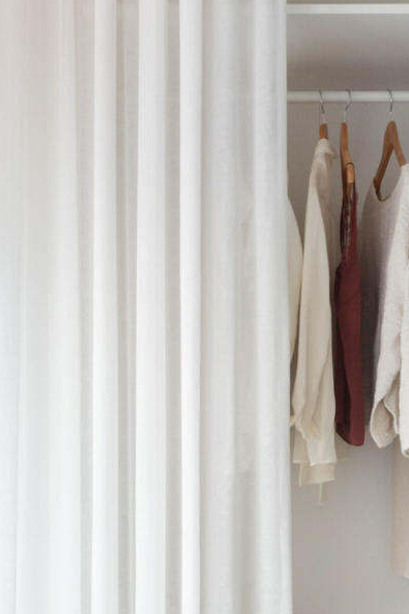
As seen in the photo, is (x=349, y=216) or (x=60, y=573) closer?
(x=60, y=573)

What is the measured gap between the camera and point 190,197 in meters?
2.05

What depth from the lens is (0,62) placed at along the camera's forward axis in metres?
2.03

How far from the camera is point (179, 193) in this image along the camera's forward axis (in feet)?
6.91

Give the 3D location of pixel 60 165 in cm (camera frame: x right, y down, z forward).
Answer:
(-25, -25, 205)

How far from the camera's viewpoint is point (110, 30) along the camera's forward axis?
2.09 metres

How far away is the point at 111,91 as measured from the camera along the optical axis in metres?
2.08

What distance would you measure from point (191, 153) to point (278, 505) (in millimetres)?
653

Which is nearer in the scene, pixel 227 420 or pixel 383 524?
pixel 227 420

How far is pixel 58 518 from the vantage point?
1.96 meters

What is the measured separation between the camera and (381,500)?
8.83 ft

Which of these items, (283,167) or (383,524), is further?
(383,524)

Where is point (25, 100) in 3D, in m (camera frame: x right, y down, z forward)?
(-0.32, -0.36, 2.08)

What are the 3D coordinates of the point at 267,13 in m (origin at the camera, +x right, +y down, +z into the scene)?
(0.12, -0.53, 2.14)

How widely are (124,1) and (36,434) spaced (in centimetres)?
79

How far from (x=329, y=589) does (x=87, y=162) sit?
1.22m

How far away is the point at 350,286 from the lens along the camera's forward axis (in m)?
2.39

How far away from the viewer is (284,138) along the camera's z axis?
213 centimetres

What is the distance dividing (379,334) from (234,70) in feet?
2.02

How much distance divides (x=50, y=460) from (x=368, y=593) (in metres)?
1.04

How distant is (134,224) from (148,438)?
15.5 inches
